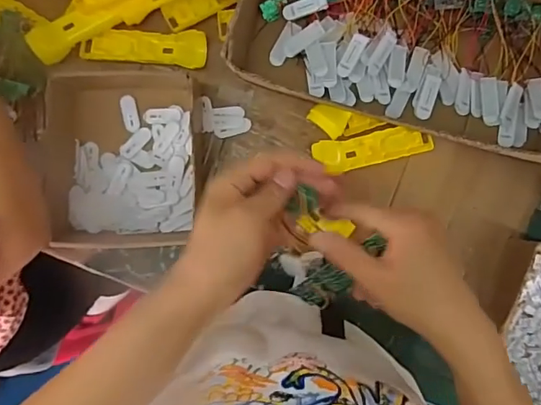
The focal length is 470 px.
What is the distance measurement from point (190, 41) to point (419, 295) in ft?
1.52

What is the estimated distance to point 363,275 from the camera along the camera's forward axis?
0.34m

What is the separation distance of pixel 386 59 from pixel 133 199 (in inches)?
14.44

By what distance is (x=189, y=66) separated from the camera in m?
0.63

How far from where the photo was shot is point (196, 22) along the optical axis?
63.6cm

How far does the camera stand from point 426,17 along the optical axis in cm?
55.8

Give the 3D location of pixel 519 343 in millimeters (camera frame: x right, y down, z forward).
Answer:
(331, 185, 603)

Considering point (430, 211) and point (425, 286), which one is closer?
point (425, 286)

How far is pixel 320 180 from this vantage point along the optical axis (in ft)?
1.21

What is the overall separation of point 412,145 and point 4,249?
0.47m

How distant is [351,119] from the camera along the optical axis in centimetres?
61.9

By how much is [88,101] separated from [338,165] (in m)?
0.34

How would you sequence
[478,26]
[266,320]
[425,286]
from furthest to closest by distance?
[478,26], [266,320], [425,286]

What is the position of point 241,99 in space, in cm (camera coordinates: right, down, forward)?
(-3.8, -14.3, 63.9)

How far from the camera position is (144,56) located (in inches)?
25.01

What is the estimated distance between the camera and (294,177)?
14.45 inches

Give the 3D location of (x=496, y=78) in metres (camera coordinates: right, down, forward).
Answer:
(0.291, -0.160, 0.555)

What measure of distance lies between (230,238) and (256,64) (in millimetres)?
327

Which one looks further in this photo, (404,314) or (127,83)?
(127,83)

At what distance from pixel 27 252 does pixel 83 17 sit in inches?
11.80

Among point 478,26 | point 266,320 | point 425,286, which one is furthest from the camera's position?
point 478,26

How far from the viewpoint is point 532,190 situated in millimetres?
603

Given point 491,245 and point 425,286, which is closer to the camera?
point 425,286
